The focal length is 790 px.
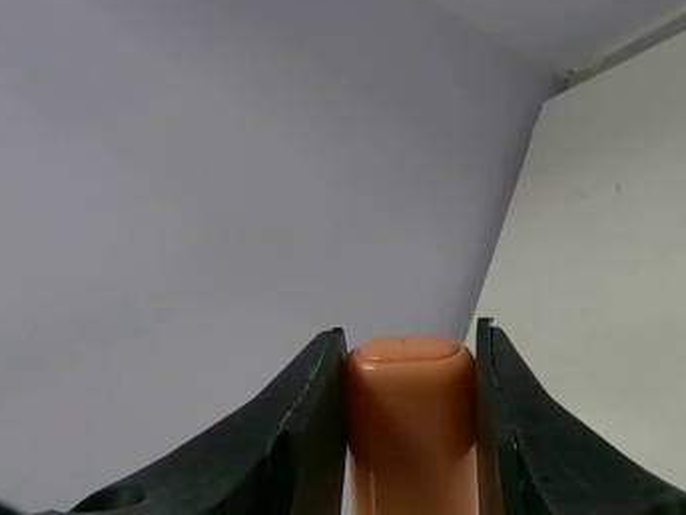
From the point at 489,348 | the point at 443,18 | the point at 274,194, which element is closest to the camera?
the point at 489,348

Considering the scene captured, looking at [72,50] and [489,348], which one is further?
[72,50]

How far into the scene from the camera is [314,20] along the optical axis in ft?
2.42

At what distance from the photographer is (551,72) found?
80.0cm

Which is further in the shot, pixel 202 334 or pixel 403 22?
pixel 403 22

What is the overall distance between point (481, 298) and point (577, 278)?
0.16m

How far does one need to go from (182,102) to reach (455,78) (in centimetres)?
26.3

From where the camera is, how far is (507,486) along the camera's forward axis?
0.263ft

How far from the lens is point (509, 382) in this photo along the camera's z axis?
0.11m

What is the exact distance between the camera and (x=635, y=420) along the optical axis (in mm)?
466

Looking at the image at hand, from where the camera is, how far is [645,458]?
1.453 feet

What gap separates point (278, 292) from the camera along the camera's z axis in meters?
0.71

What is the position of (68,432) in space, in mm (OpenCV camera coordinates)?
(-215, 138, 655)

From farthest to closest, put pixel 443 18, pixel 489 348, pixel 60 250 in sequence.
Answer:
pixel 443 18 → pixel 60 250 → pixel 489 348

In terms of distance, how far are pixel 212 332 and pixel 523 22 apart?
0.41 meters

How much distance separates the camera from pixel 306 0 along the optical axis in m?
0.73

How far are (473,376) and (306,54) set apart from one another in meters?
0.64

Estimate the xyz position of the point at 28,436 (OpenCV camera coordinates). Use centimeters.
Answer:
(-24.2, 13.9, 64.7)

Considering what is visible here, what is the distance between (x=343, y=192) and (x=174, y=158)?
0.496ft

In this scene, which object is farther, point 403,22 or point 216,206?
point 403,22

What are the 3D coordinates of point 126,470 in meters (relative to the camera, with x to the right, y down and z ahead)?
(-0.173, 0.172, 0.665)

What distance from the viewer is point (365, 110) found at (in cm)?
74.4

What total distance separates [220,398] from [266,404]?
23.42 inches
